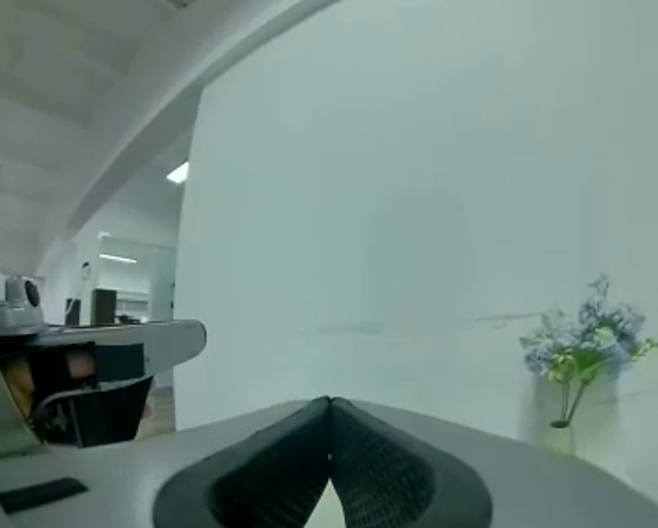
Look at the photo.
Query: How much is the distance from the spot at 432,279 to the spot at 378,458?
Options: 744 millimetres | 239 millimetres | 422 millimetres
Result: 422 millimetres
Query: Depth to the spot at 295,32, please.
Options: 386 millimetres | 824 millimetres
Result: 824 millimetres
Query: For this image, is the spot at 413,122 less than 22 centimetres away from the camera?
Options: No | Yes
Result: No
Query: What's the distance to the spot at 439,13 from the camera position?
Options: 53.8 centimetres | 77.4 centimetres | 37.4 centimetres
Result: 53.8 centimetres
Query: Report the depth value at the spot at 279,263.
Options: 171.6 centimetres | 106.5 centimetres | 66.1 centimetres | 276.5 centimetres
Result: 66.1 centimetres
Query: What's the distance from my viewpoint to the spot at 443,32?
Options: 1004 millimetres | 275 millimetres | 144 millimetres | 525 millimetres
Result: 525 millimetres
